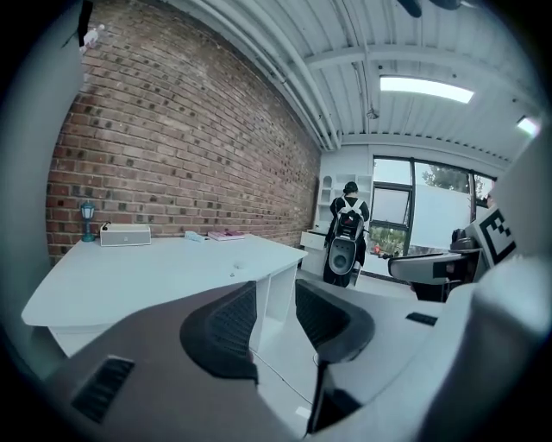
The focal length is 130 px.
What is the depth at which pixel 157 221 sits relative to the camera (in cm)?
61.0

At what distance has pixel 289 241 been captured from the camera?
2010 mm

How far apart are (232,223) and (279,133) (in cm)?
120.7

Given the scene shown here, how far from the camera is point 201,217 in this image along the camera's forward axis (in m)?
0.849

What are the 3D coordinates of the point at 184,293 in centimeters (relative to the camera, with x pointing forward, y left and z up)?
(27.6, 23.8, -19.9)

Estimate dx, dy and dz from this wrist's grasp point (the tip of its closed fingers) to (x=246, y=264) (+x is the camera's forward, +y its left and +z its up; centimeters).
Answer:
(43.6, 13.0, -14.8)

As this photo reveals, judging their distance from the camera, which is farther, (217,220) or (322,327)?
(217,220)

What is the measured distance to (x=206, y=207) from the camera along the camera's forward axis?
2.857 ft

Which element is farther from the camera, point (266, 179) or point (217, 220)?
point (266, 179)

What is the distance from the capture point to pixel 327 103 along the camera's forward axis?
162.7 centimetres

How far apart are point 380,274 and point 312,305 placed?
3.212 metres

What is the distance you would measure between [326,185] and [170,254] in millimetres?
2673

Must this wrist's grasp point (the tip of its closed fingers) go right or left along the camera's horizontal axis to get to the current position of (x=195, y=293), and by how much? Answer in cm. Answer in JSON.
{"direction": "left", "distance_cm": 22.2}

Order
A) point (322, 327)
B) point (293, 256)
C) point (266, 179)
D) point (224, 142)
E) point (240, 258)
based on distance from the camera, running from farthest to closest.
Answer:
point (266, 179)
point (224, 142)
point (293, 256)
point (240, 258)
point (322, 327)

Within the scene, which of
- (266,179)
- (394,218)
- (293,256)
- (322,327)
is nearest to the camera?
(322,327)

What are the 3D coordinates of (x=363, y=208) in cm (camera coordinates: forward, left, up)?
(157.4, -122.0, 13.9)

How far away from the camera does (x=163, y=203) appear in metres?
0.628

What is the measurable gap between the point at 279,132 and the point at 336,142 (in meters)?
1.444

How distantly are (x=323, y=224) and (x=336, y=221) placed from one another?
100.0 centimetres

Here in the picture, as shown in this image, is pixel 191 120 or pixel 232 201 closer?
pixel 191 120

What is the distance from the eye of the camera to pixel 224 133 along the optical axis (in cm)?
86.7

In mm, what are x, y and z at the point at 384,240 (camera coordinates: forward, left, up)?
(2299, -2370, -470)

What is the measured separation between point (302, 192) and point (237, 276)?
192.9 centimetres

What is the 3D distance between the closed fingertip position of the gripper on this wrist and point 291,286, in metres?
0.898

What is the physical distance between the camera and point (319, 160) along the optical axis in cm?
270.5

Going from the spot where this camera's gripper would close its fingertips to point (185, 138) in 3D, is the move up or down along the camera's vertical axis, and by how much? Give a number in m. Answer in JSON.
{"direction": "up", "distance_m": 0.558}

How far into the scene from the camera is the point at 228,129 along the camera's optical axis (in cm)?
88.4
